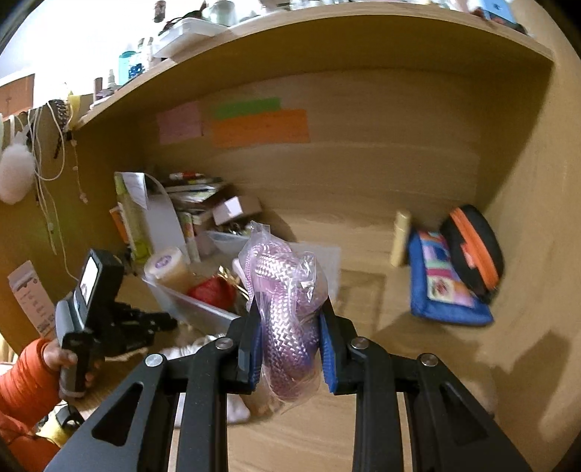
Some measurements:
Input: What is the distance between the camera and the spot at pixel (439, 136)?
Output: That's 299 millimeters.
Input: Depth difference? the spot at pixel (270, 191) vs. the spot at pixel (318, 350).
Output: It's 370 millimeters farther away.
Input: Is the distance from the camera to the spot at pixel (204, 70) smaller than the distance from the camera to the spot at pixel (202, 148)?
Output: Yes.
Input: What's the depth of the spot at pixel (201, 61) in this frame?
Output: The camera is 188 millimeters from the spot at pixel (201, 61).
